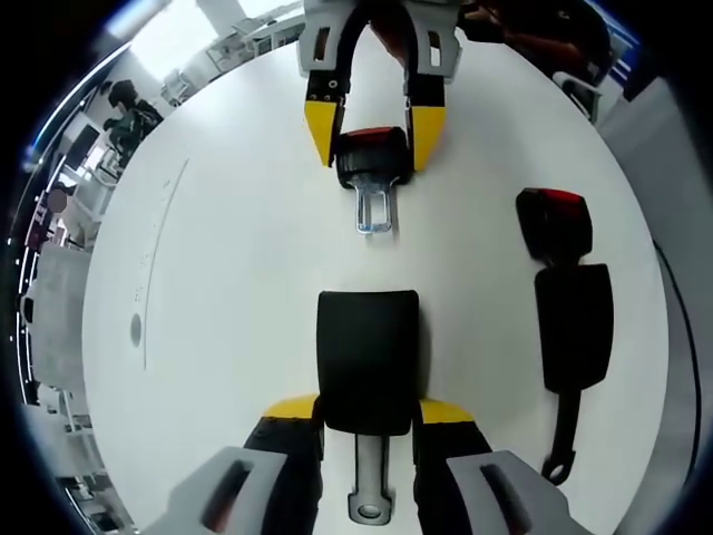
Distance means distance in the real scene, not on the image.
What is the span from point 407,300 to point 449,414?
5.5 cm

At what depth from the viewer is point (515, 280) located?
0.13 meters

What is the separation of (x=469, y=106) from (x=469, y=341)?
0.720 feet

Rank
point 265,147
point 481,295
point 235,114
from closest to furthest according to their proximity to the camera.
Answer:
point 481,295, point 265,147, point 235,114

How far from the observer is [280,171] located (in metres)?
0.18

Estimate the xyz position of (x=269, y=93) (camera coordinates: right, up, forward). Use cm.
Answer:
(-14.6, 28.3, 23.8)

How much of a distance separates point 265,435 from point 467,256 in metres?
0.14

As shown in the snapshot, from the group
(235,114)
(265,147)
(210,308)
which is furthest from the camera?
(235,114)

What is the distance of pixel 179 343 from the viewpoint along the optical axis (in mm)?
165

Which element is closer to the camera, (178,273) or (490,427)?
(490,427)

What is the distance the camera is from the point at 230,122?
0.776 ft

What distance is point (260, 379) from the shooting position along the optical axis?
0.473 ft

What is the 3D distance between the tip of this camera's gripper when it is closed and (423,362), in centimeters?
3.5

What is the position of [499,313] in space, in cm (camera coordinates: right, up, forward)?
(8.0, -1.7, 12.7)

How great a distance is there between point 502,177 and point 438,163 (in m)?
0.05

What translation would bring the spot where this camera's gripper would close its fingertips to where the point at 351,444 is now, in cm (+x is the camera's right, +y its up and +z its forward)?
(-1.4, -4.1, 0.9)

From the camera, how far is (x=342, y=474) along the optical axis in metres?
0.12

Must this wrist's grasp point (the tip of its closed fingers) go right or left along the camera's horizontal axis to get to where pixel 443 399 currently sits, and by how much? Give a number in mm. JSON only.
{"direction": "right", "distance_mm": 41}

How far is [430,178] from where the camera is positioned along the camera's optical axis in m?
0.16

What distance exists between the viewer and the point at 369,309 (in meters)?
0.11

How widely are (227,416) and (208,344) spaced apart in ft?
0.20

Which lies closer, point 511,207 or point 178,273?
point 511,207

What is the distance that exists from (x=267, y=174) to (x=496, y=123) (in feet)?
0.72

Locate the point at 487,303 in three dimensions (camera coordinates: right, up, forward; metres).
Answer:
(0.072, -0.011, 0.130)

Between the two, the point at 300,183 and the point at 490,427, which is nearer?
the point at 490,427

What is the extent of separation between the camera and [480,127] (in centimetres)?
16.1

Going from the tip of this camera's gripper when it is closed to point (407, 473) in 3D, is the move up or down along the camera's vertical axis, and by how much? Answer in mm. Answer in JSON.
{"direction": "down", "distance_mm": 60}
